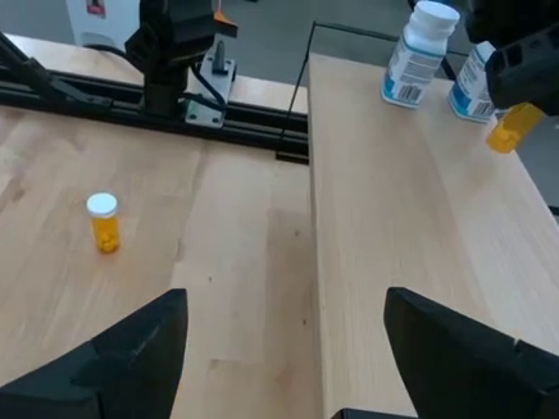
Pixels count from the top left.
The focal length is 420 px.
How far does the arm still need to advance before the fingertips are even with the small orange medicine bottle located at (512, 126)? About 25.9 centimeters.
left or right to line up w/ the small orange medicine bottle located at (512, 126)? Right.
